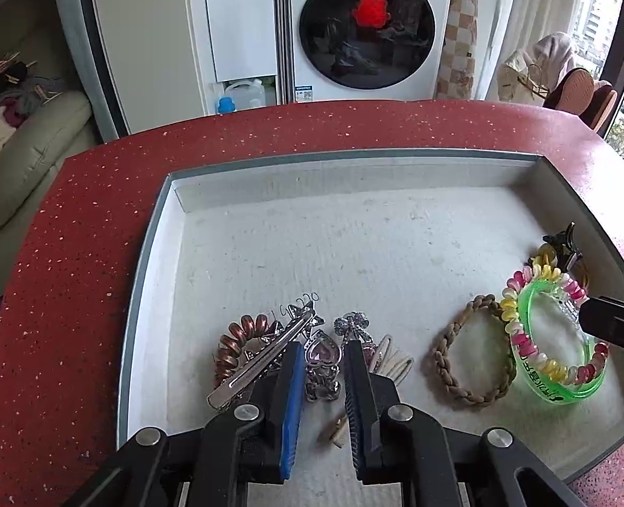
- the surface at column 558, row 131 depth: 32.2 cm
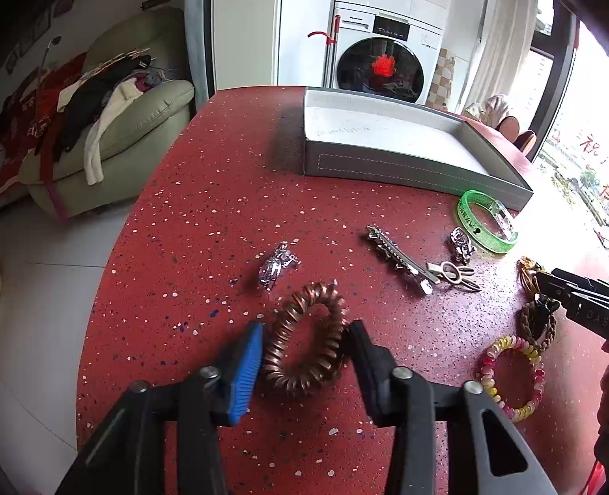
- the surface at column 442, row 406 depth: 5.8 cm
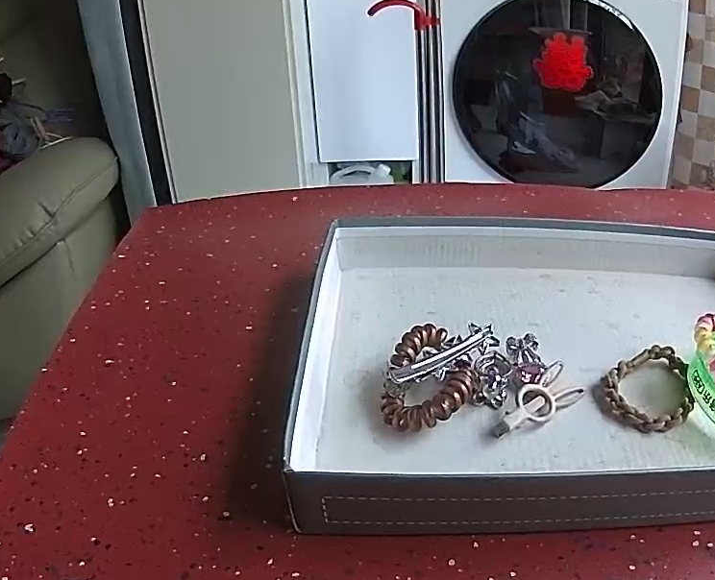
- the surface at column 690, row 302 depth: 33.6 cm
